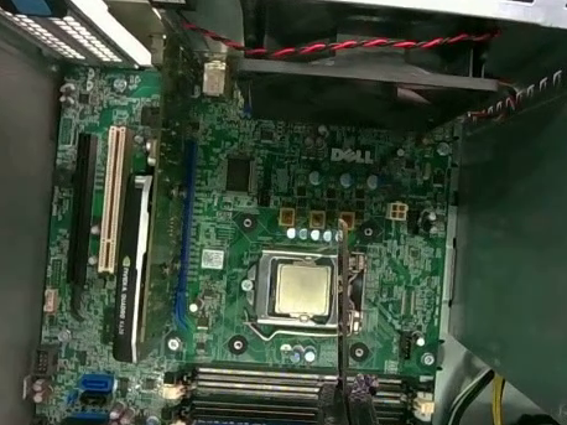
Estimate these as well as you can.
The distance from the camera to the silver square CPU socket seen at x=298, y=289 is 29.9 cm.
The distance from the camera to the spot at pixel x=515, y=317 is 22.1 cm.
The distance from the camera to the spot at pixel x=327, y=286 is 29.9 cm.
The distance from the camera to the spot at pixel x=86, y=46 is 26.5 cm.
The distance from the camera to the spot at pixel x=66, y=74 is 30.5 cm.
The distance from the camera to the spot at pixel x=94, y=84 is 30.5 cm.
